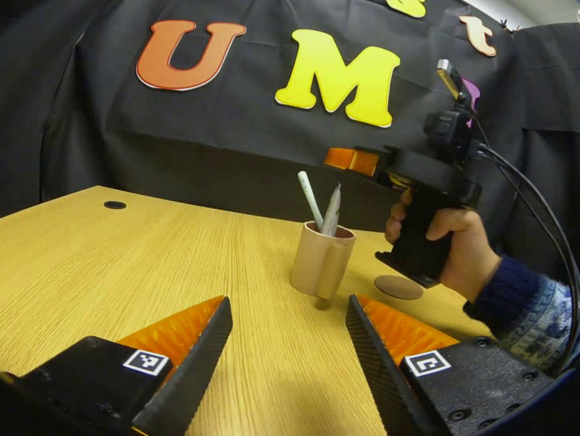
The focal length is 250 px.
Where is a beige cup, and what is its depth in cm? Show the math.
Position in the image: (317, 271)
Edges: (295, 253), (346, 266)
Size in the image = sqrt((346 - 295)**2 + (266 - 253)**2) = 53 px
Real size ~ 6.8 cm
Distance from the camera = focal length * real size / size in the image = 250 * 6.8 / 53 = 32.1 cm
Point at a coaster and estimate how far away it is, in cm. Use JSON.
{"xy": [394, 286], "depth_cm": 37.4}
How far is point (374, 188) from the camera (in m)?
0.73
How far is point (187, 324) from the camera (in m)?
0.10
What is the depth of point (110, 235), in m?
0.33
